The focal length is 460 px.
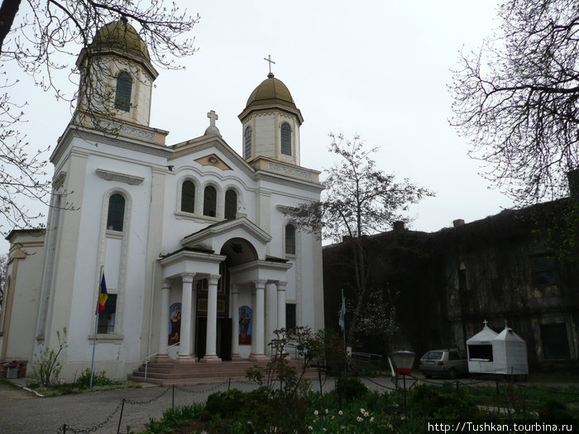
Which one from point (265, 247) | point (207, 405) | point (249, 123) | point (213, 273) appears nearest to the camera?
point (207, 405)

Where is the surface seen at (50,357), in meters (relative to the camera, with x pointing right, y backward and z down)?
(-8.95, -17.23, 5.25)

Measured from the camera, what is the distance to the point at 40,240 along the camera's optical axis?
28.8 metres

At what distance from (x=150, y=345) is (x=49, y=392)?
465cm

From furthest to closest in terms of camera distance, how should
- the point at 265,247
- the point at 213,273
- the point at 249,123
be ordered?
the point at 249,123 > the point at 265,247 > the point at 213,273

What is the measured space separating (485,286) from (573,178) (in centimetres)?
1264

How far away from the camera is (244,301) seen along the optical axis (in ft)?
75.6

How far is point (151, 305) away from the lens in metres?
20.0

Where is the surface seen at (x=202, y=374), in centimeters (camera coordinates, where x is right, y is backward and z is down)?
(-335, -1773, 607)

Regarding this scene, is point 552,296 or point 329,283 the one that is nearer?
point 552,296

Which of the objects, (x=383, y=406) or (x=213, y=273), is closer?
(x=383, y=406)

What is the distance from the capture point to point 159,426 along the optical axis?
8523mm

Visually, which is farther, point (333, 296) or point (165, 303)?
point (333, 296)

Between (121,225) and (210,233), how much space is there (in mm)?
3988

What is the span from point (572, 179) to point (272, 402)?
996 cm

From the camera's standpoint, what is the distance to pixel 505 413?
29.6ft

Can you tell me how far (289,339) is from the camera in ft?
32.9

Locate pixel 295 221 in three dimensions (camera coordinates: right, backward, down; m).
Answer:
(0.34, -25.22, 0.23)

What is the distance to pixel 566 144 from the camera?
37.0 feet

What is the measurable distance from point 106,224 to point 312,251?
11178mm

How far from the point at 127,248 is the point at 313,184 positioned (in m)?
11.6

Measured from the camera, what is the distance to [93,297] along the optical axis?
1872 cm

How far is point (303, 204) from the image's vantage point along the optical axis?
81.3 ft
